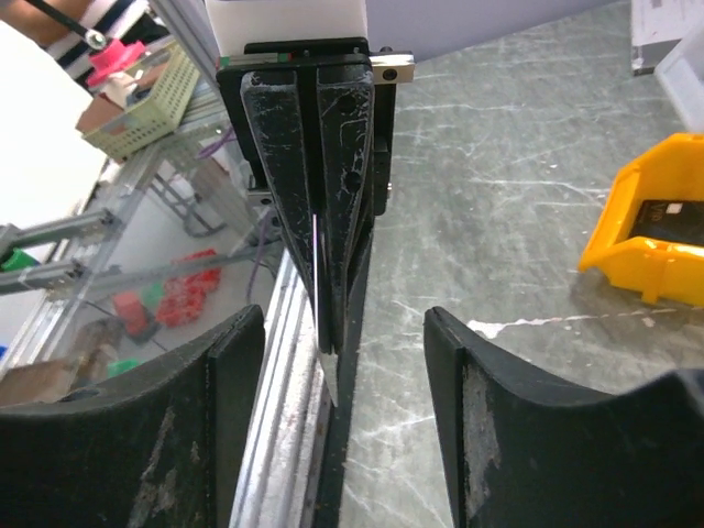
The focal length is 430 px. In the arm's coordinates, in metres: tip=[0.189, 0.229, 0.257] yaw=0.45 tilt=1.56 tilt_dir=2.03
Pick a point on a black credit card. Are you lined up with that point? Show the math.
Black credit card: at (663, 220)
Going straight down, the gripper lands at: (474, 472)
Error right in the picture ≈ 0.200 m
Error up in the picture ≈ 0.187 m
Picture right, in the arm's axes = (cos(yaw), sin(yaw)) = (cos(0.45), sin(0.45)) = (0.900, 0.435)
Picture up, in the arm's axes = (-sin(yaw), cos(yaw)) = (-0.435, 0.900)
Move = error right × picture right + error up × picture up = 0.200 × (0.900, 0.435) + 0.187 × (-0.435, 0.900) = (0.099, 0.255) m
Goal = tip + move = (0.189, 0.229) + (0.099, 0.255) = (0.288, 0.484) m
Length of the move = √(0.099² + 0.255²) = 0.274 m
Lined up (within 0.02 m)? 0.274 ≥ 0.02, so no
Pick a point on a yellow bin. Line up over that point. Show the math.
Yellow bin: at (656, 268)
Going straight down, the gripper lands at: (474, 472)
Error right in the picture ≈ 0.162 m
Error up in the picture ≈ 0.114 m
Picture right, in the arm's axes = (cos(yaw), sin(yaw)) = (cos(0.45), sin(0.45)) = (0.900, 0.435)
Picture up, in the arm's axes = (-sin(yaw), cos(yaw)) = (-0.435, 0.900)
Move = error right × picture right + error up × picture up = 0.162 × (0.900, 0.435) + 0.114 × (-0.435, 0.900) = (0.096, 0.173) m
Goal = tip + move = (0.189, 0.229) + (0.096, 0.173) = (0.285, 0.402) m
Length of the move = √(0.096² + 0.173²) = 0.198 m
Already lined up (within 0.02 m)? 0.198 ≥ 0.02, so no
